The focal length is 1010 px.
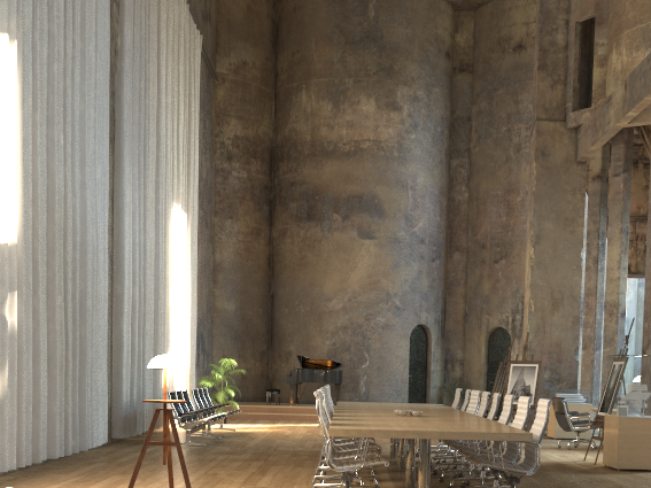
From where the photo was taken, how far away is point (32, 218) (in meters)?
11.7

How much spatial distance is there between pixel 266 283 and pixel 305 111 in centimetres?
475

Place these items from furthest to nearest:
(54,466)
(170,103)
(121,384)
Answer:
(170,103) > (121,384) > (54,466)

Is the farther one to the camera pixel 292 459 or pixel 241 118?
pixel 241 118

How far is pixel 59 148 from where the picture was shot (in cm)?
1281

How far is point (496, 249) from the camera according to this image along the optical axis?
92.9 feet

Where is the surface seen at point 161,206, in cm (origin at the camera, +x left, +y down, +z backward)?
(297, -63, -1926)

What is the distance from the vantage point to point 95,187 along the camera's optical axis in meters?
14.4

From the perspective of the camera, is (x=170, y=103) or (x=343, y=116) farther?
(x=343, y=116)

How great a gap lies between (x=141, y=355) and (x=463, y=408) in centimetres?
599

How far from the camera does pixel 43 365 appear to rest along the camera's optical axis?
38.7 ft

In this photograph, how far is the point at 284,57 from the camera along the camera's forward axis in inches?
1163

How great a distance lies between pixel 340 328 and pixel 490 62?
28.1 ft

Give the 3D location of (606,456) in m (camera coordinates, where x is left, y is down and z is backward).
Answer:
(-3.84, 2.84, -13.32)

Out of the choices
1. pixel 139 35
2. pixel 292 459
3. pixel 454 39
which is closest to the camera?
pixel 292 459

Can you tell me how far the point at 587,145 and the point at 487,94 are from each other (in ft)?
30.2

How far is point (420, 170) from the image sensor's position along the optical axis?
1118 inches

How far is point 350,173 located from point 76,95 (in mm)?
14850

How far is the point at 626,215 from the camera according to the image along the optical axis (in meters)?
20.3

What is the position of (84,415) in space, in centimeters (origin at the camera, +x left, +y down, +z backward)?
(316, 223, -1337)

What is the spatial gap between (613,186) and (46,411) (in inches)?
505

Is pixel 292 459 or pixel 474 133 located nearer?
pixel 292 459

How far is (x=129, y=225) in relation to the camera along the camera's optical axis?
16516 millimetres
